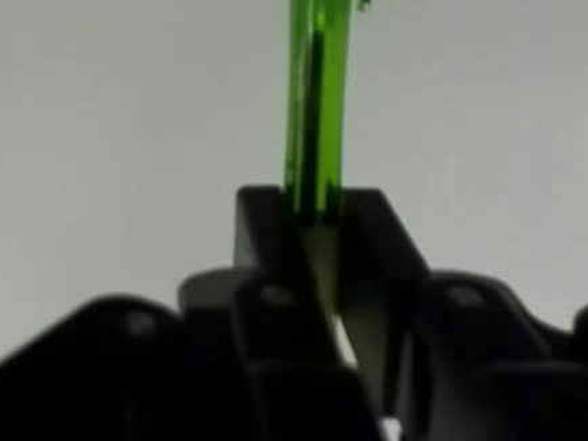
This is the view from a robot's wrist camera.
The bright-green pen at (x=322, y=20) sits 16.4 centimetres from the camera.
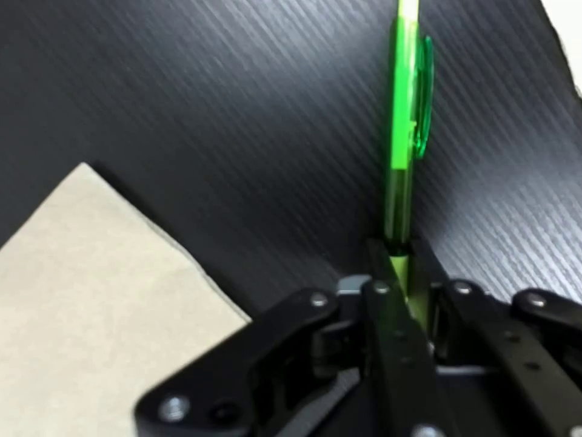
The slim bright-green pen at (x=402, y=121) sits 14.6 centimetres from the camera.
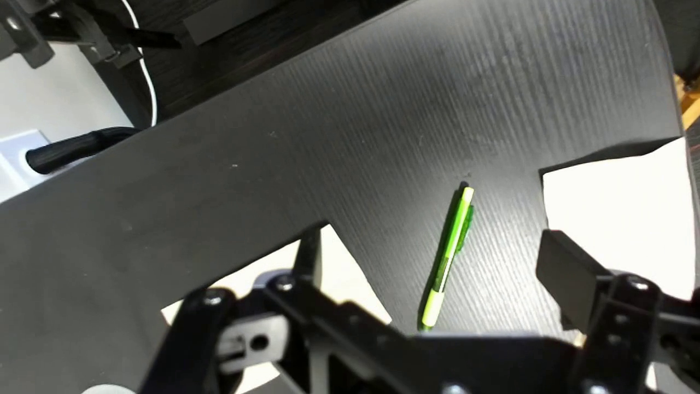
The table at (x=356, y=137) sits 29.0 centimetres from the camera.
